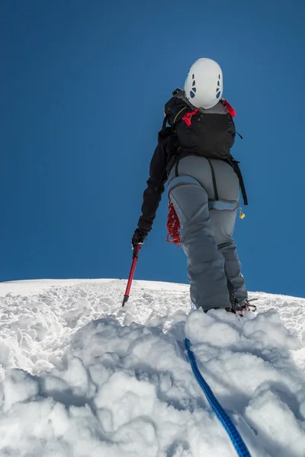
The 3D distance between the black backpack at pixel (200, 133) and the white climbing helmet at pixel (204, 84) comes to 0.29 m.
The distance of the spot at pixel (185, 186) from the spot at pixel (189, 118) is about 0.36 m.
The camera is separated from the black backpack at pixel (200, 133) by 2.41 m.
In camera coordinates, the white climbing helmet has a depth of 2.48 m.
